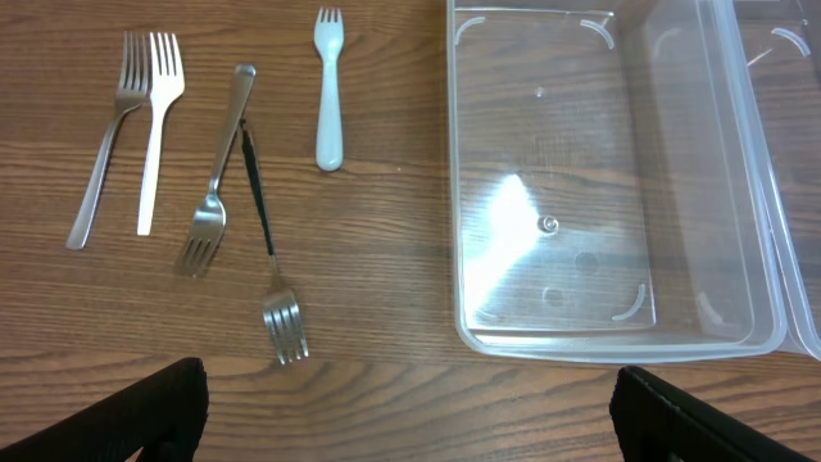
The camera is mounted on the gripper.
Laterally, the white fork at (x=167, y=62) lies away from the gripper tips by 211 millimeters left.
Taken left-right from the claw, the metal fork at (x=132, y=87) is located 237 millimeters left.
In the wrist camera image, the vertical offset of the white fork at (x=167, y=62) from the gripper's pointing line is 47 millimeters up.
Along where the gripper points, the separation between its tips and the white fork at (x=167, y=62) is 314 millimeters.
